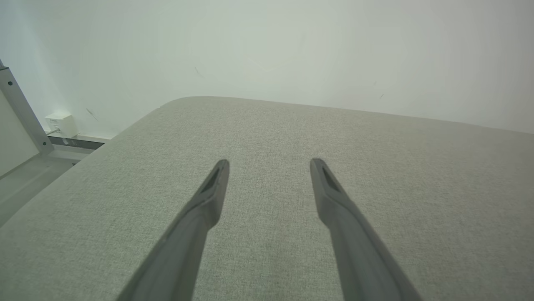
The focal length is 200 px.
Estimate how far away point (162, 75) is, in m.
0.652
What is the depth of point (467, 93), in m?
0.579
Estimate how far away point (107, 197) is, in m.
0.228
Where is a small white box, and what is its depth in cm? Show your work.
Pixel: (60, 124)
Opposite edges: (56, 113), (69, 138)
Apparent size = sqrt((69 - 56)^2 + (138 - 113)^2) = 28 px
Actual size ≈ 10.7 cm
Distance from the camera = focal length * actual size / apparent size = 200 * 10.7 / 28 = 76.4 cm
